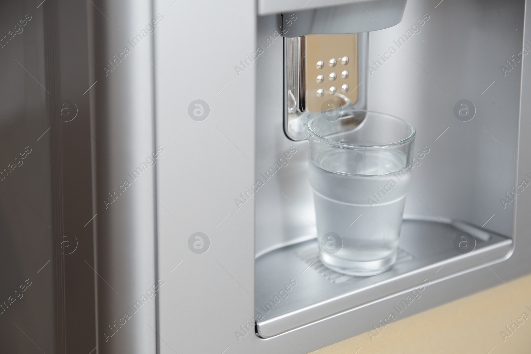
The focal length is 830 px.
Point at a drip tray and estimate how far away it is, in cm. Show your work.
Pixel: (338, 292)
Edge pixels: (255, 302), (509, 239)
Span in pixels = √((509 - 255)² + (302 - 239)²) = 262 px
Actual span ≈ 19.5 cm
Distance = focal length · actual span / span in pixels = 830 · 19.5 / 262 = 61.8 cm
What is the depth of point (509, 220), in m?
0.66
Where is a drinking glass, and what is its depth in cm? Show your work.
Pixel: (359, 188)
Edge pixels: (357, 275), (362, 109)
Span in pixels = √((362 - 357)² + (275 - 109)²) = 166 px
Actual span ≈ 12.3 cm
Distance = focal length · actual span / span in pixels = 830 · 12.3 / 166 = 61.5 cm
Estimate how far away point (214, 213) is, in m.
0.51
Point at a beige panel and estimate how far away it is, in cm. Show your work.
Pixel: (325, 55)
Edge pixels: (325, 109), (335, 34)
Span in pixels = √((335 - 325)² + (109 - 34)²) = 76 px
Actual span ≈ 5.8 cm
Distance = focal length · actual span / span in pixels = 830 · 5.8 / 76 = 63.3 cm
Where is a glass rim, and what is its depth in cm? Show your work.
Pixel: (362, 146)
Edge pixels: (309, 133), (416, 131)
Span in pixels = √((416 - 309)² + (133 - 131)²) = 107 px
Actual span ≈ 7.7 cm
Distance = focal length · actual span / span in pixels = 830 · 7.7 / 107 = 59.7 cm
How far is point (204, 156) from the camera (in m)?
0.50
